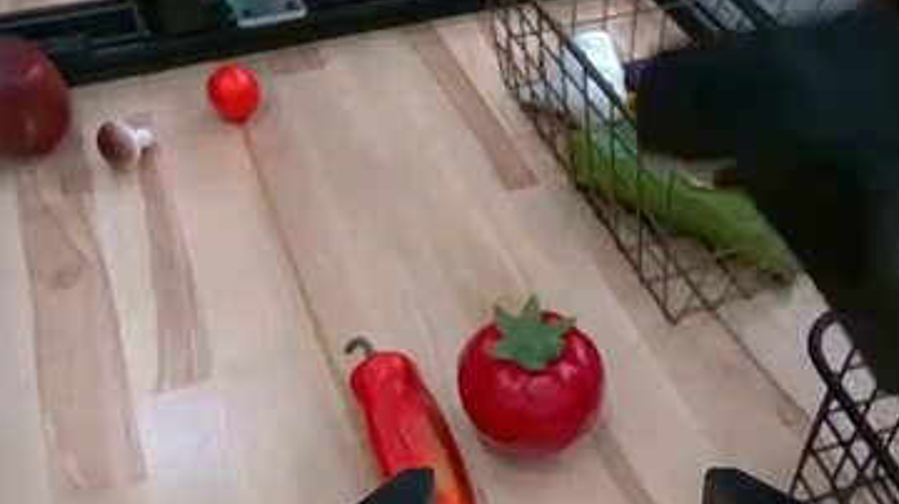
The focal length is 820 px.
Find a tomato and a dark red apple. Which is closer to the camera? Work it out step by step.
Tomato: pixel (530, 370), depth ≈ 35.9 cm
Dark red apple: pixel (8, 103), depth ≈ 47.5 cm
Depths: 35.9 < 47.5
Closer to the camera: tomato
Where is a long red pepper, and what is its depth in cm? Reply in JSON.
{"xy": [408, 432], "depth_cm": 36.9}
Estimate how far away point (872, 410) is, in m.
0.430
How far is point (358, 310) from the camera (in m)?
0.453
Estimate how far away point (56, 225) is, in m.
0.479
